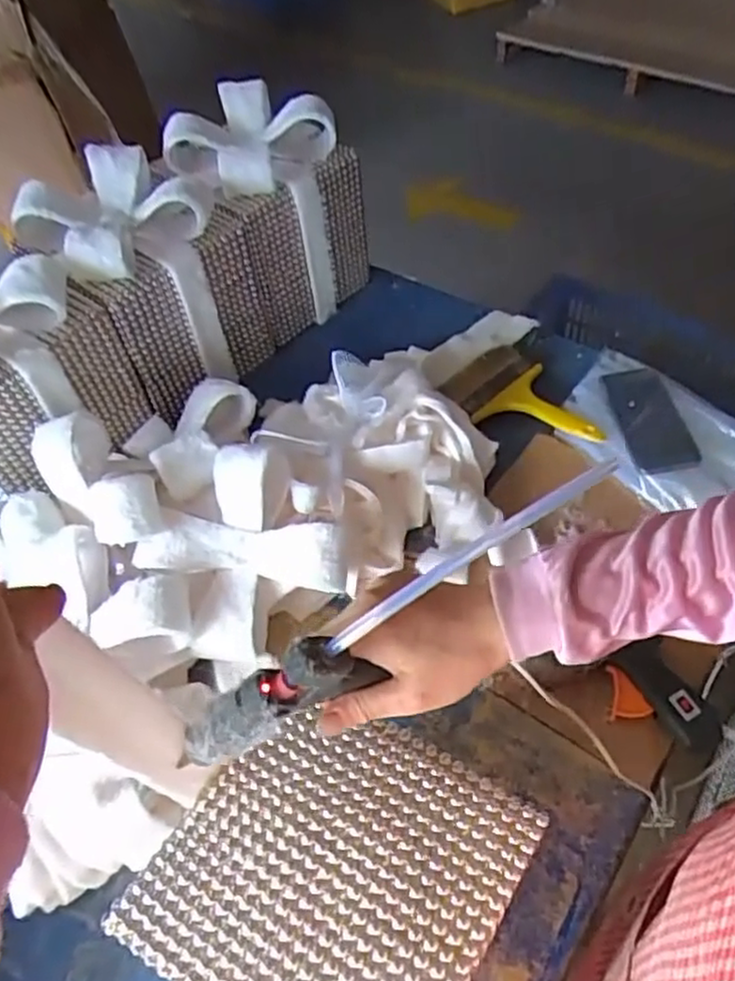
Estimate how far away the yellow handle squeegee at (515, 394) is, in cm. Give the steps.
Endpoints: (506, 346), (590, 442)
Actual size ≈ 16.2 cm
Size in the image = √((590 − 506)² + (442 − 346)²) = 128 px
Focal length ≈ 700 px
Distance from the camera = focal length × actual size ÷ size in the image = 700 × 16.2 ÷ 128 = 88.6 cm
